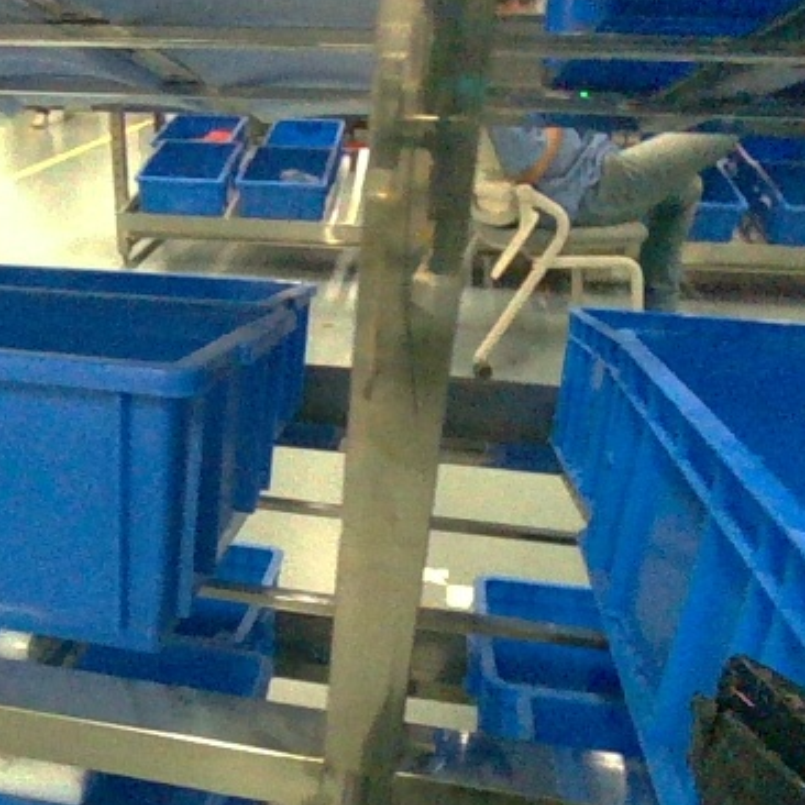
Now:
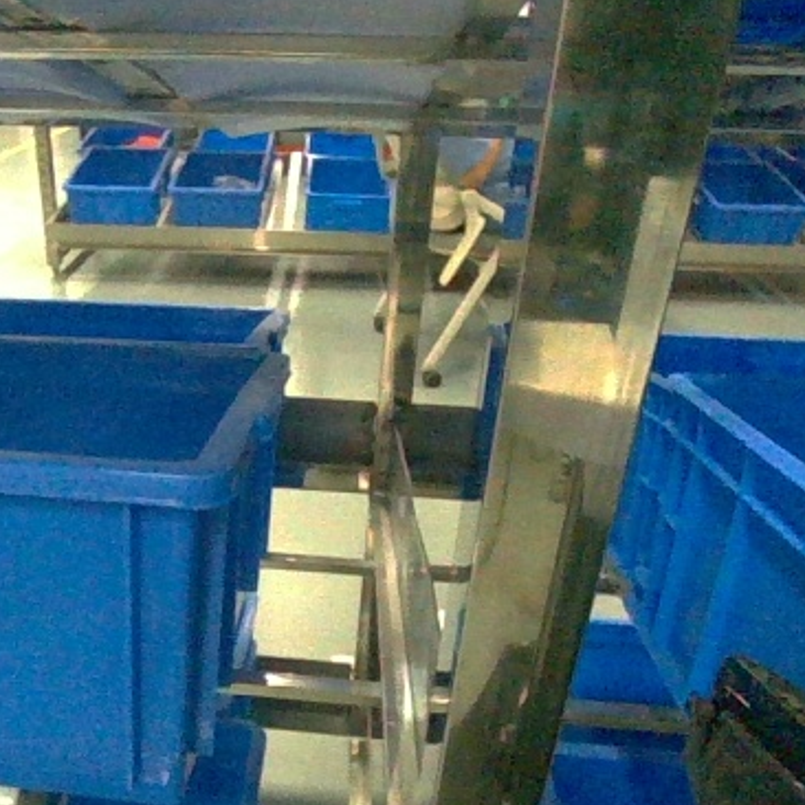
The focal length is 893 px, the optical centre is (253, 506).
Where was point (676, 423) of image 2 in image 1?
[616, 368]
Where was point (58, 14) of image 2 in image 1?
[87, 10]
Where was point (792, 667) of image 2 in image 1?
[665, 553]
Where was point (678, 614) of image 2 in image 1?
[610, 537]
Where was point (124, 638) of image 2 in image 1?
[115, 505]
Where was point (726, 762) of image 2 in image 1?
on the gripper
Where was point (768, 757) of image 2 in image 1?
on the gripper
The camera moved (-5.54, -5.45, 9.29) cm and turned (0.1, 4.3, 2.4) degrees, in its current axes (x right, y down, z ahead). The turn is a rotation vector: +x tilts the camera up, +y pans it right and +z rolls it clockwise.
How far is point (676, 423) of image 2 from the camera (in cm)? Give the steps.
Match in image 1: (616, 368)
Lens distortion: small
Without the rotation = (616, 368) rotated by (-0.1, -4.3, -2.4) degrees = (534, 360)
Shift in x = 534 - 676 = -142 px
Pixels from centre = 534 - 253 = 281 px
Depth = (focal length · move right - pixels from centre · move ahead) / shift = (893 · (-5.54) - 281 · 9.29) / (-142) = (-4947.22 - 2610.49) / (-142) = -7557.71 / (-142) = 53.2 cm
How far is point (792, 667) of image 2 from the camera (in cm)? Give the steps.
Match in image 1: (665, 553)
Lens distortion: small
Without the rotation = (665, 553) rotated by (-0.1, -4.3, -2.4) degrees = (588, 538)
Shift in x = 588 - 792 = -204 px
Pixels from centre = 588 - 253 = 335 px
Depth = (focal length · move right - pixels from centre · move ahead) / shift = (893 · (-5.54) - 335 · 9.29) / (-204) = (-4947.22 - 3112.15) / (-204) = -8059.37 / (-204) = 39.5 cm
